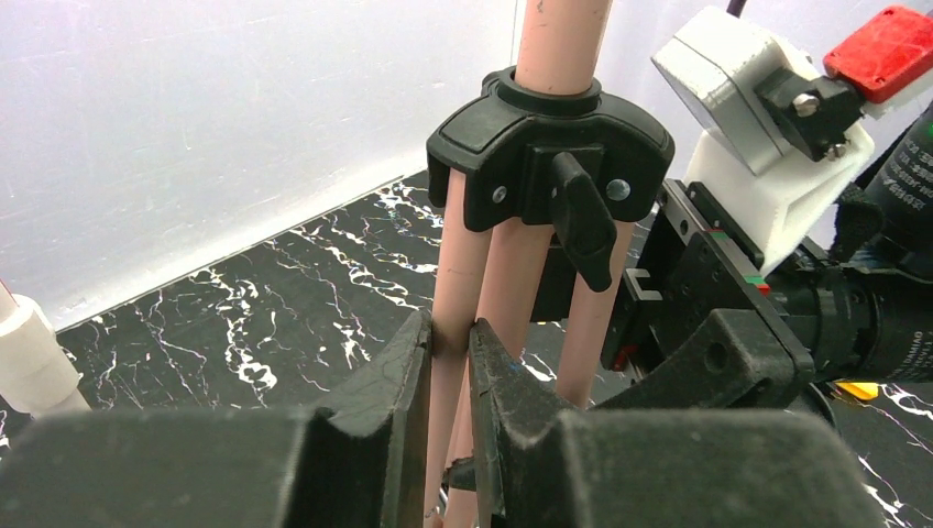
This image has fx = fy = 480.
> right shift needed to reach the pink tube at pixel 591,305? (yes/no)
yes
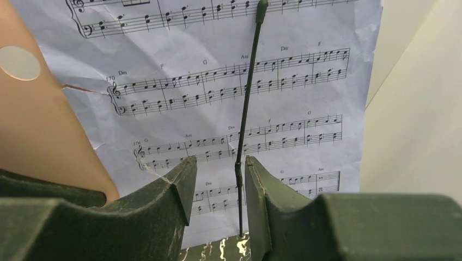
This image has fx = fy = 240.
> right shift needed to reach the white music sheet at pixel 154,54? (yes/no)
no
